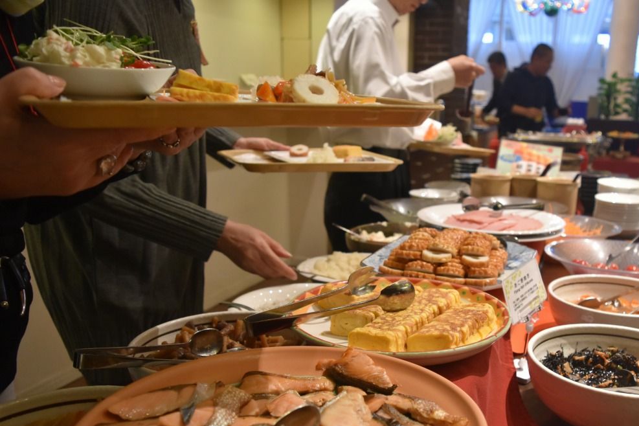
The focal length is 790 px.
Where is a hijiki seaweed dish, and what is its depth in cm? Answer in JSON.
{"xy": [611, 368], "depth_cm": 104.3}
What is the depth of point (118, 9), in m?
1.345
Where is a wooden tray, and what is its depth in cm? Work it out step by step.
Location: (225, 114)
Endpoints: (20, 101), (441, 108)
Apparent size = sqrt((441 - 20)**2 + (108 - 101)**2) = 421 px
Actual size ~ 38.8 cm
Depth = focal length * actual size / apparent size = 790 * 38.8 / 421 = 72.8 cm
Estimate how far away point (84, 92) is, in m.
0.721
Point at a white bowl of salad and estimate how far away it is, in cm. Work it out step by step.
Location: (97, 62)
Endpoints: (21, 49), (170, 76)
Apparent size = sqrt((170 - 21)**2 + (76 - 49)**2) = 151 px
Actual size ~ 14.3 cm
Depth = focal length * actual size / apparent size = 790 * 14.3 / 151 = 74.8 cm
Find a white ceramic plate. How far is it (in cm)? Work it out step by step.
Location: (429, 357)
Endpoints: (300, 333), (509, 324)
Apparent size = sqrt((509 - 300)**2 + (333 - 324)**2) = 209 px
Actual size ~ 28.7 cm
Depth = focal length * actual size / apparent size = 790 * 28.7 / 209 = 108.5 cm
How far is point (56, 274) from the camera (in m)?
1.518
